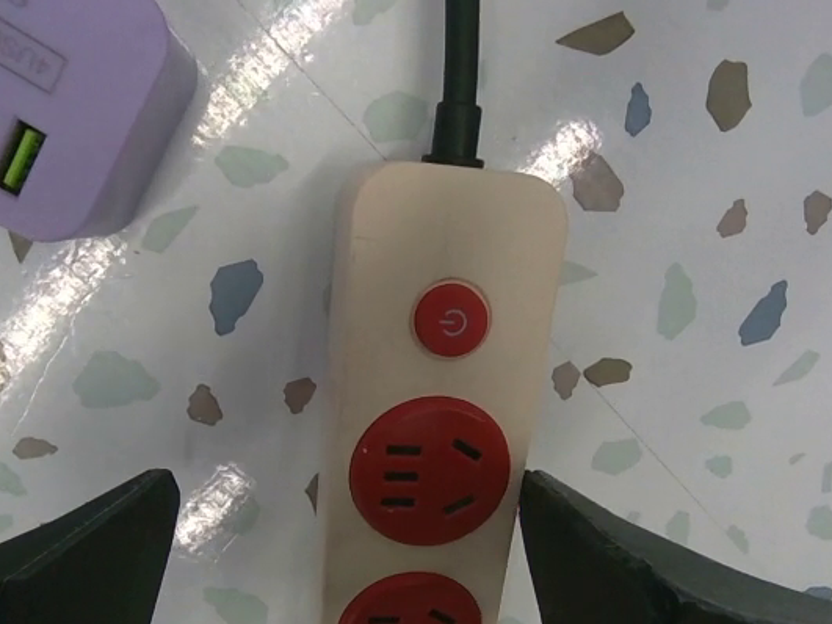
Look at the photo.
[request] If the camera image is displayed rotated a half-turn, which side, left or right, would the cream power strip be on relative to the purple USB block @ column 10, row 93? Answer in JSON.
[reply] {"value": "left"}
[request] Which way should I push the red button @ column 450, row 322 to get it farther from the purple USB block @ column 10, row 93: right or left, from the camera's view? Answer in JSON.
[reply] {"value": "right"}
